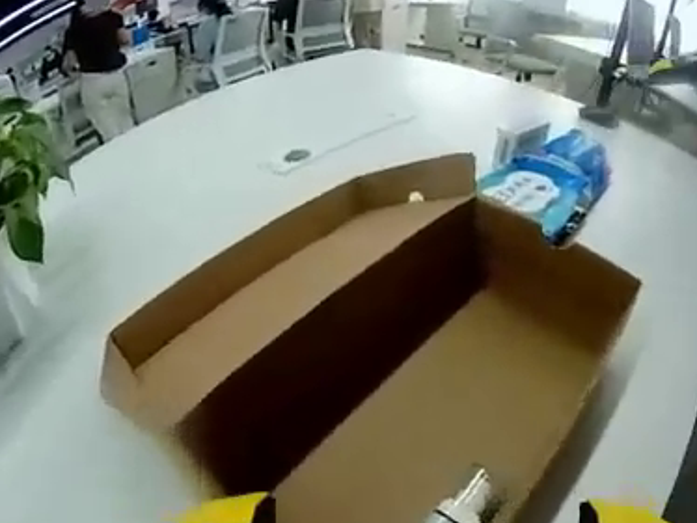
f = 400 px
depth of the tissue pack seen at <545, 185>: 16.0 inches
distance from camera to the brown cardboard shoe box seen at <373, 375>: 11.3 inches
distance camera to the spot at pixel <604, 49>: 71.0 inches
